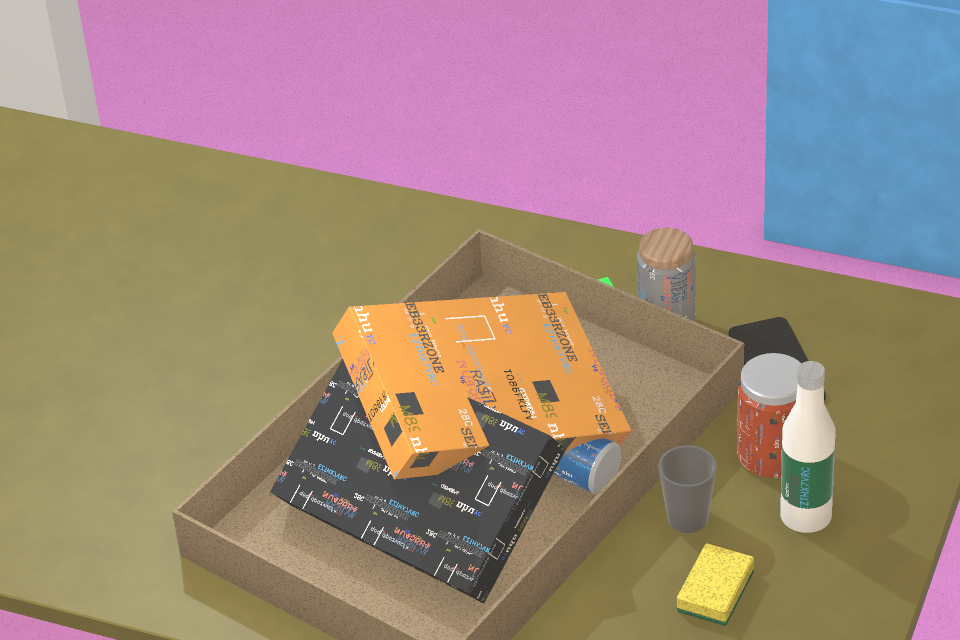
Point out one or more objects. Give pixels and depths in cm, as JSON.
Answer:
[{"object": "bottle", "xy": [808, 455], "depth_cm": 313.8}, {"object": "box", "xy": [423, 512], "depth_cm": 316.8}]

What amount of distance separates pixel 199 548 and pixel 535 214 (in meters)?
0.736

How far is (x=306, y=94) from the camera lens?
208.10 inches

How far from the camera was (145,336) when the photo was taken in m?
3.540

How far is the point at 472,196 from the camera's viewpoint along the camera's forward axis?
5031mm

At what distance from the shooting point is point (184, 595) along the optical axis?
10.504 ft

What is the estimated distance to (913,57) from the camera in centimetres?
451.7

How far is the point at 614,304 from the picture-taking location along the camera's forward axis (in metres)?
3.460

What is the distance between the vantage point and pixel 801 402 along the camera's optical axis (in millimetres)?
3108

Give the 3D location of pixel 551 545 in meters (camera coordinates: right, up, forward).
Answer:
(0.081, -0.255, 3.126)

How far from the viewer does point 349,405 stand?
10.661 feet

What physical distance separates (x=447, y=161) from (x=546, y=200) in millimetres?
220

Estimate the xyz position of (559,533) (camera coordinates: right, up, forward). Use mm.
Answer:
(93, -250, 3238)

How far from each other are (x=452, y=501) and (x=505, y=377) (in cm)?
17.4

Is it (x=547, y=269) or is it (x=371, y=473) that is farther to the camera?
(x=547, y=269)

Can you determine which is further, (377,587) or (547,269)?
(547,269)

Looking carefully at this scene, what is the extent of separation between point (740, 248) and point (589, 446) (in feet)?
5.540

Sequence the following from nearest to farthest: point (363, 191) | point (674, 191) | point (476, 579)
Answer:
1. point (476, 579)
2. point (363, 191)
3. point (674, 191)
